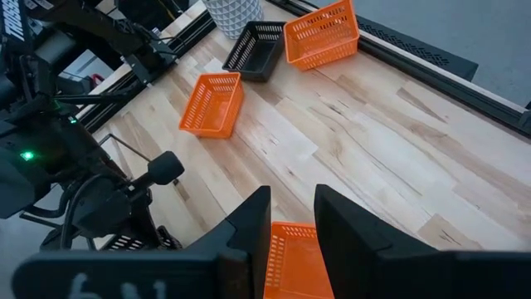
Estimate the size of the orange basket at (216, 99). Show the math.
True size ≈ 15.7 cm
Opposite edges: (202, 136), (224, 73)
Size in the image = √((224 - 202)² + (136 - 73)²) = 67 px
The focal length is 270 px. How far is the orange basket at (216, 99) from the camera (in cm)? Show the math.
Distance from the camera = focal length · true size / size in the image = 270 · 15.7 / 67 = 63.3 cm
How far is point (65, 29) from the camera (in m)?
1.002
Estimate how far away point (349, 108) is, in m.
0.544
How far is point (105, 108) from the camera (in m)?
0.799
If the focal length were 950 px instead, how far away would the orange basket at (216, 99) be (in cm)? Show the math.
Distance from the camera = focal length · true size / size in the image = 950 · 15.7 / 67 = 222.6 cm
